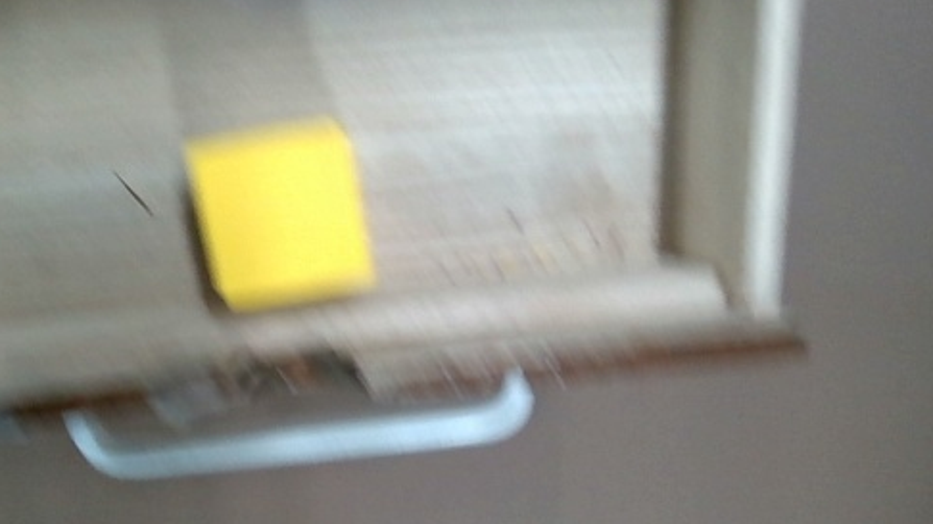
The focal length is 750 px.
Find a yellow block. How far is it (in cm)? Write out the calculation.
Location: (275, 189)
Edge pixels: (200, 230), (361, 200)
Size in pixels = √((361 - 200)² + (230 - 200)²) = 164 px
Physical size ≈ 5.3 cm
Depth = focal length · physical size / size in pixels = 750 · 5.3 / 164 = 24.2 cm
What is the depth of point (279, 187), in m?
0.239
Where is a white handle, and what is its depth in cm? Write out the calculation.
Location: (484, 423)
Edge pixels: (78, 448), (531, 407)
Size in pixels = √((531 - 78)² + (448 - 407)²) = 455 px
Physical size ≈ 16.8 cm
Depth = focal length · physical size / size in pixels = 750 · 16.8 / 455 = 27.7 cm
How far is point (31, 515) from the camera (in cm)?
42.7
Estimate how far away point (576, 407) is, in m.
0.434
